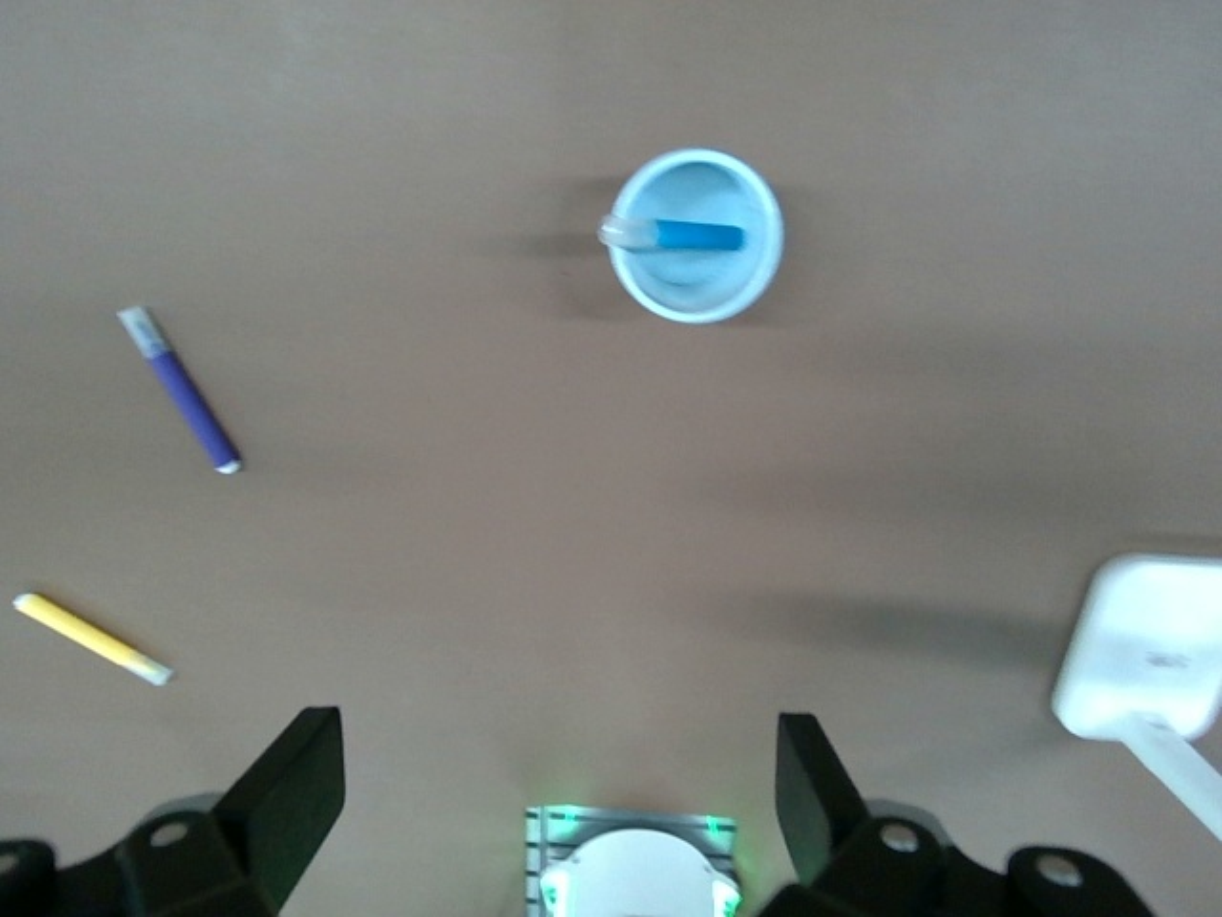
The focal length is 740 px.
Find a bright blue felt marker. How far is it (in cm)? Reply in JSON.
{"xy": [138, 323], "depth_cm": 51.8}
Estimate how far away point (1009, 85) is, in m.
0.448
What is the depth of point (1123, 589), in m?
0.558
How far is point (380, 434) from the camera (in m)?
0.551
